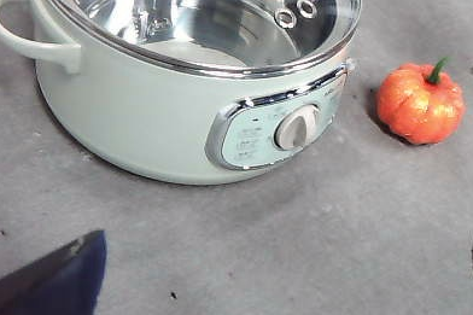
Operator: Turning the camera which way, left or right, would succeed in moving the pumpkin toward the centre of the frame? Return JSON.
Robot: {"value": "right"}
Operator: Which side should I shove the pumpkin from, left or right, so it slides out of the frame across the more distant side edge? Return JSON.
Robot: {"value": "right"}
